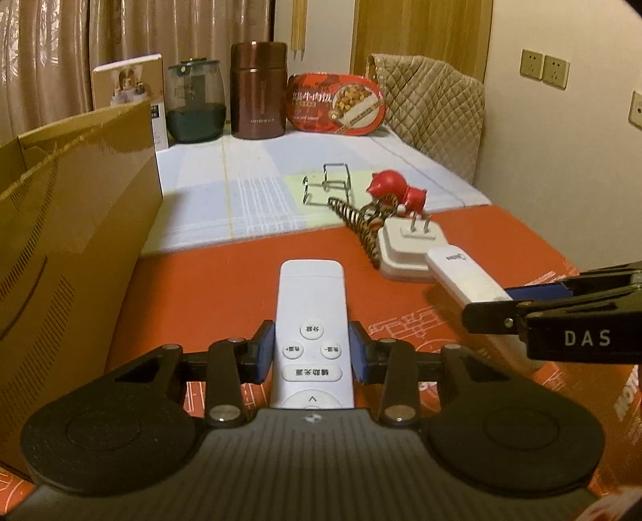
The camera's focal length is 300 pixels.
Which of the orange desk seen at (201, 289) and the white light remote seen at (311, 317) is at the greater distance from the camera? The orange desk.
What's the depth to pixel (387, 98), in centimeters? 63.7 cm.
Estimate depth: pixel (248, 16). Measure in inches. 42.3 in.
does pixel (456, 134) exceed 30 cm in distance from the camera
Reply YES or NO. YES.
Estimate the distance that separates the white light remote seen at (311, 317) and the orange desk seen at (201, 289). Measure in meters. 0.115 m.
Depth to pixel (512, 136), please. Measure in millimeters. 735 mm.
